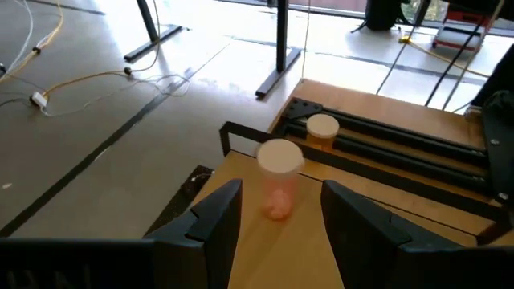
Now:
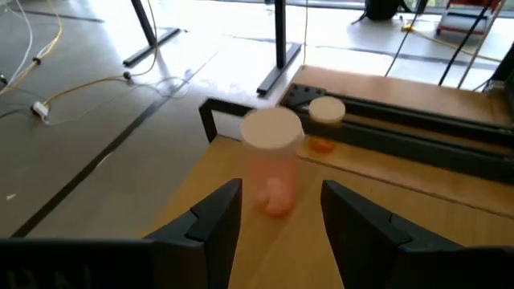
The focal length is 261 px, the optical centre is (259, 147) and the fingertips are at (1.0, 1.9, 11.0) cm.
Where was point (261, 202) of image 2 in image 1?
[266, 209]
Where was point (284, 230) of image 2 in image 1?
[284, 233]
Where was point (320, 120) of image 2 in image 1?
[315, 135]
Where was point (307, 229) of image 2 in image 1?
[303, 233]
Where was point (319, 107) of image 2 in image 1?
[316, 124]
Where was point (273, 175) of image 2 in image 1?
[278, 188]
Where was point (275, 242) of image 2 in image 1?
[276, 241]
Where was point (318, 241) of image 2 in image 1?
[315, 243]
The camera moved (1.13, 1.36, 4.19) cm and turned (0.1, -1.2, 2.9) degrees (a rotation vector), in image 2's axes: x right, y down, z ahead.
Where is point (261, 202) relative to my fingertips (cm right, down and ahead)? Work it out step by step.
In image 1: (266, 209)
Lens distortion: small
Corrected for the turn = (266, 209) rotated by (-0.1, 1.2, -2.9) degrees = (275, 209)
Parallax in x = 275 − 261 = 14 px
Pixels from centre = 275 − 259 = 16 px
Depth = (focal length × move right − pixels from centre × move ahead) ÷ parallax = (261 × 1.13 − 16 × 4.19) ÷ 14 = (294.93 − 67.04) ÷ 14 = 227.89 ÷ 14 = 16.3 cm
Right of the camera = (x − centre x) × depth ÷ focal length = (261 − 259) × 16.3 ÷ 261 = 0.1 cm
Down from the camera = (y − centre y) × depth ÷ focal length = (202 − 147) × 16.3 ÷ 261 = 3.4 cm
Offset = (right, down, depth) − fingertips = (0.1, 3.4, 16.3) − (1.0, 1.9, 11.0) = (-0.9, 1.5, 5.3) cm
Is that point where the fingertips would close? no
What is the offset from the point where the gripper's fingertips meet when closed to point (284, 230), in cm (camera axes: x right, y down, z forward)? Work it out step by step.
In image 1: (284, 233)
Lens distortion: small
Corrected for the turn = (284, 233) rotated by (-0.1, 1.2, -2.9) degrees = (294, 232)
Parallax in x = 294 − 284 = 10 px
Pixels from centre = 294 − 259 = 35 px
Depth = (focal length × move right − pixels from centre × move ahead) ÷ parallax = (261 × 1.13 − 35 × 4.19) ÷ 10 = (294.93 − 146.65) ÷ 10 = 148.28 ÷ 10 = 14.8 cm
Right of the camera = (x − centre x) × depth ÷ focal length = (284 − 259) × 14.8 ÷ 261 = 1.4 cm
Down from the camera = (y − centre y) × depth ÷ focal length = (230 − 147) × 14.8 ÷ 261 = 4.7 cm
Offset = (right, down, depth) − fingertips = (1.4, 4.7, 14.8) − (1.0, 1.9, 11.0) = (0.4, 2.8, 3.8) cm
Is that point where the fingertips would close? no
